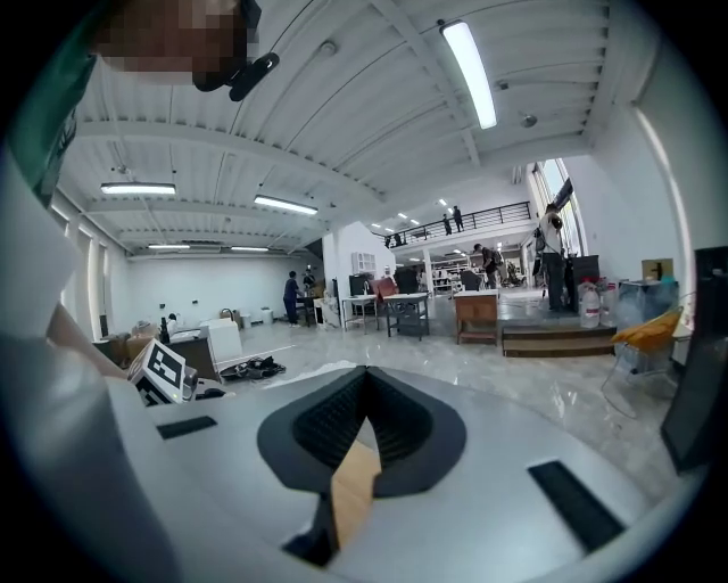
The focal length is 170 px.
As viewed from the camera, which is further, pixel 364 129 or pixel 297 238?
pixel 297 238

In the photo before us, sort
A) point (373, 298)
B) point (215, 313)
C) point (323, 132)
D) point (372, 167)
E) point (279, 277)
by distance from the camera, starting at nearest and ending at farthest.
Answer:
point (323, 132) < point (372, 167) < point (373, 298) < point (215, 313) < point (279, 277)

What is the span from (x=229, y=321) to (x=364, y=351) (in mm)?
2930

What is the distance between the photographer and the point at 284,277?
20.652ft

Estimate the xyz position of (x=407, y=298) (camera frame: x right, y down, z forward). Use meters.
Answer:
(0.730, 0.321, 2.984)

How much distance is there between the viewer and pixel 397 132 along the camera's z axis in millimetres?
1795

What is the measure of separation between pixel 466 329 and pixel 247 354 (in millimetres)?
4026

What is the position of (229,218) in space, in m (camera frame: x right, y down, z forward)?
(-3.334, -1.520, 3.364)

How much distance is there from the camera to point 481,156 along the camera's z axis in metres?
2.18

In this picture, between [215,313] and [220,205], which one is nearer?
[220,205]

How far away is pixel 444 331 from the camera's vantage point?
115.47 inches

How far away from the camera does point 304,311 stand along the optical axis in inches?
211.37

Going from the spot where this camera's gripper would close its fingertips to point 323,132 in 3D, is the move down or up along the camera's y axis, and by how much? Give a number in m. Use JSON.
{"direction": "up", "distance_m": 1.881}

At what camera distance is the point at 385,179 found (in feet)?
9.63

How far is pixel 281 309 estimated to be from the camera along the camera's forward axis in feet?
20.17

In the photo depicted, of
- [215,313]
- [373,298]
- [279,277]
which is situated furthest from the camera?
[279,277]

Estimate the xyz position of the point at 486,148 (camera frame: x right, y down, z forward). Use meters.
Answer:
(1.920, -2.123, 2.001)

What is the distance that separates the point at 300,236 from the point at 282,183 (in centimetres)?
283.7

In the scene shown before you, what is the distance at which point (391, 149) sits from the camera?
213.8cm

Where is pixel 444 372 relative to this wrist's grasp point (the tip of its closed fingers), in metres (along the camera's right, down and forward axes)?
(0.888, 0.995, 1.609)

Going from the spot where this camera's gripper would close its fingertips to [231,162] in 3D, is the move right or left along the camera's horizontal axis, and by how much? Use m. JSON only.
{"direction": "left", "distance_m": 1.928}

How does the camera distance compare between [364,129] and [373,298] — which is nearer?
[364,129]

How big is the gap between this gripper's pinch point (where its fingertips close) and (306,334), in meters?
4.41

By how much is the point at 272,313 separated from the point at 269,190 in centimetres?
460.8

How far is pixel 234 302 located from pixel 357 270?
4.49 m

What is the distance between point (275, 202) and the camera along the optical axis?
8.565 ft

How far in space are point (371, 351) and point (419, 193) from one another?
9.934 feet
